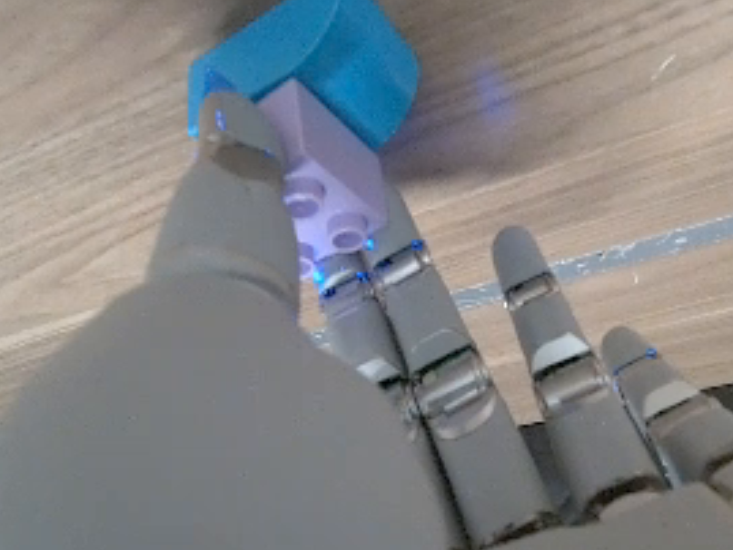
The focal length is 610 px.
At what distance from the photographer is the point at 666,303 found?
30.8 cm

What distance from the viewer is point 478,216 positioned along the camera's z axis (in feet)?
0.76

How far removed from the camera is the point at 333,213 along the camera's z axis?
0.13 meters

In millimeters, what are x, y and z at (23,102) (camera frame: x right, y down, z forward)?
(-86, -39, 176)

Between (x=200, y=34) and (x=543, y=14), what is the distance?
83mm

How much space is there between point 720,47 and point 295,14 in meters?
0.11

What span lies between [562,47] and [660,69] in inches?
1.25

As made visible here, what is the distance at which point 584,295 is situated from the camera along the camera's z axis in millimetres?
293

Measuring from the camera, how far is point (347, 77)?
0.14 meters

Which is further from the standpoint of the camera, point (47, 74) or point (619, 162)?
point (619, 162)

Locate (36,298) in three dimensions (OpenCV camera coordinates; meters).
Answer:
(-0.131, 0.011, 0.266)

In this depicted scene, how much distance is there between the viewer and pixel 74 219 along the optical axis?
221mm

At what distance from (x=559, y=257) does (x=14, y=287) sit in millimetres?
220

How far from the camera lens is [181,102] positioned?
17.7cm

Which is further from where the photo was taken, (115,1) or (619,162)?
(619,162)

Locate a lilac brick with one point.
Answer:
[325, 189]

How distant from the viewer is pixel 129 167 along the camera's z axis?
0.653 ft

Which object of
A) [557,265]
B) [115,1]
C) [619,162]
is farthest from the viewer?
[557,265]
